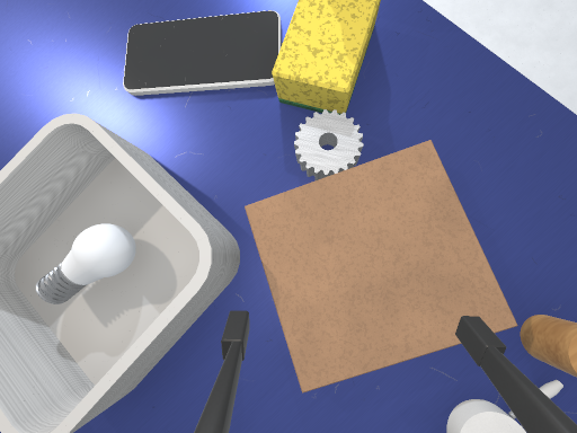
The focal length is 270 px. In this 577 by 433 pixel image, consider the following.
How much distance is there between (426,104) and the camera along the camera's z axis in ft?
0.747

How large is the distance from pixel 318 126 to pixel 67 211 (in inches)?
9.41

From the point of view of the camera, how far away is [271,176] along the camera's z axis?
234mm

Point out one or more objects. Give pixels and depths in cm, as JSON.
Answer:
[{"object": "box", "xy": [373, 266], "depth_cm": 18.6}, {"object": "bulb", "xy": [88, 262], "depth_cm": 19.4}, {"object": "sponge", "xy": [323, 53], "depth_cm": 20.2}, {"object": "phone", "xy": [203, 53], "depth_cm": 25.0}, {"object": "cylinder", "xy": [551, 342], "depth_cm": 16.8}, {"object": "gear", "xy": [328, 134], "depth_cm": 21.4}]

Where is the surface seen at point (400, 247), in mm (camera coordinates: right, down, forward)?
(78, 21, 186)

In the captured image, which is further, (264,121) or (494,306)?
(264,121)

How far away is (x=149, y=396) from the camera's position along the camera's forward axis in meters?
0.217

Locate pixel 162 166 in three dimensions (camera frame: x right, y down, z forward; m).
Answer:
(-0.115, -0.046, 0.247)

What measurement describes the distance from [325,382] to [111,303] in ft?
0.611

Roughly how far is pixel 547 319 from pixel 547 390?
0.048m

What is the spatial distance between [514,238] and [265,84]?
0.784 feet

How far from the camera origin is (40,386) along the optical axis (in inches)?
7.53

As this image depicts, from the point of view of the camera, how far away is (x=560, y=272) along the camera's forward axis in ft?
0.648

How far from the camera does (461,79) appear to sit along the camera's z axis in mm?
228

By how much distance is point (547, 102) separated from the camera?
21.7 centimetres

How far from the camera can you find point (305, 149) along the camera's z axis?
210mm

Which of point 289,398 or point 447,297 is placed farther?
point 289,398

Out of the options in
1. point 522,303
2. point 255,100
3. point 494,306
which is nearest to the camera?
point 494,306
